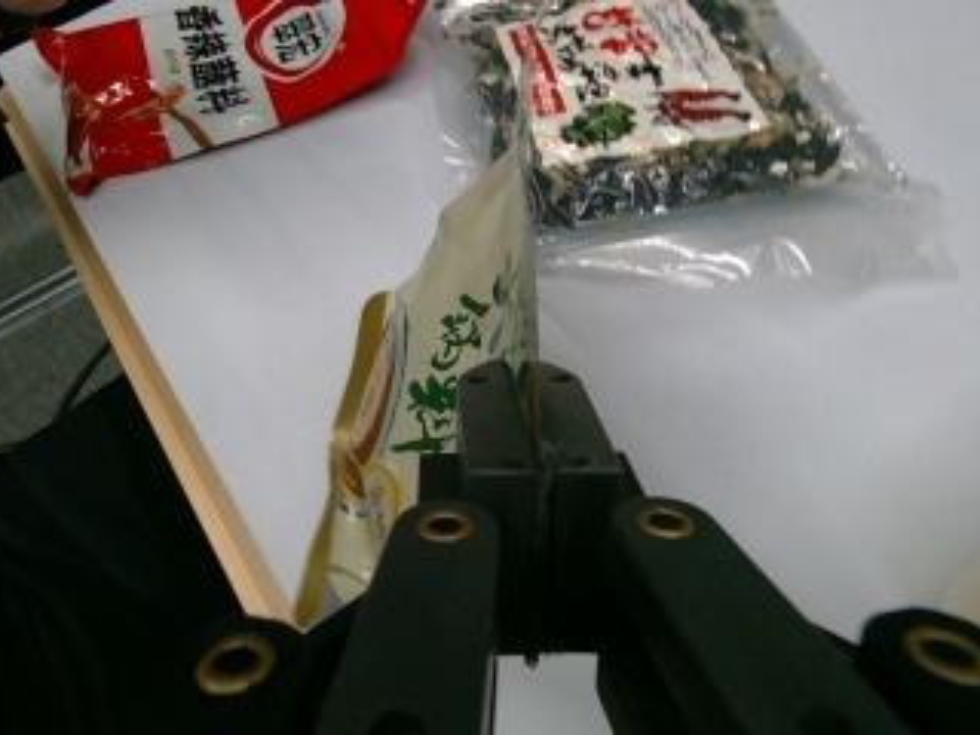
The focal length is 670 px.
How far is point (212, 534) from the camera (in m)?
0.23
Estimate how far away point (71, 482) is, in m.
0.36
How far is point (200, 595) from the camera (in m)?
0.31
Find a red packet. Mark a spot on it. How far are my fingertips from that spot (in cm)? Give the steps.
Where the fingertips would meet: at (507, 418), depth ≈ 11.2 cm
Red packet: at (200, 75), depth ≈ 37.8 cm
Forward = object depth - fingertip depth = 37.8 - 11.2 = 26.6 cm
Right of the fingertips ≈ -15.4 cm
Down from the fingertips ≈ -17.7 cm
Total distance = √(forward² + right² + down²) = √(26.6² + (-15.4)² + (-17.7)²) = 35.5 cm
